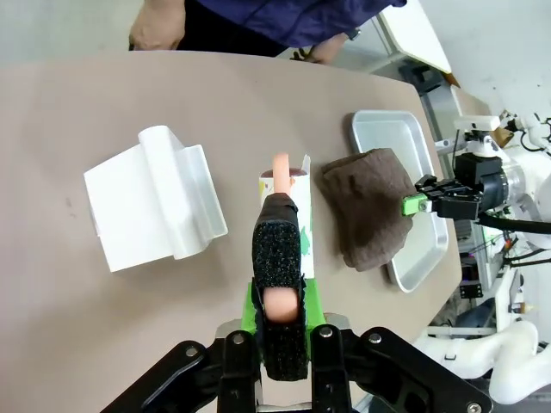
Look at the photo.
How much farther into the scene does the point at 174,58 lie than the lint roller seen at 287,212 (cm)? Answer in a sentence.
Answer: Relative to the camera, the point at 174,58 is deeper than the lint roller seen at 287,212 by 21.0 cm.
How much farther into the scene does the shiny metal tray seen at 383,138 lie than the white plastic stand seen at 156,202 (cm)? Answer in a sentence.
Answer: Relative to the camera, the shiny metal tray seen at 383,138 is deeper than the white plastic stand seen at 156,202 by 38.5 cm.
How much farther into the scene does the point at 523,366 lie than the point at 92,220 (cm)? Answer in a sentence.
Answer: Relative to the camera, the point at 523,366 is deeper than the point at 92,220 by 26.1 cm.
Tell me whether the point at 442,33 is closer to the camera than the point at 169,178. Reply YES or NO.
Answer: NO
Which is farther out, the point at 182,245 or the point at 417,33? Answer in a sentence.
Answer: Looking at the point at 182,245 and the point at 417,33, the one further back is the point at 417,33.
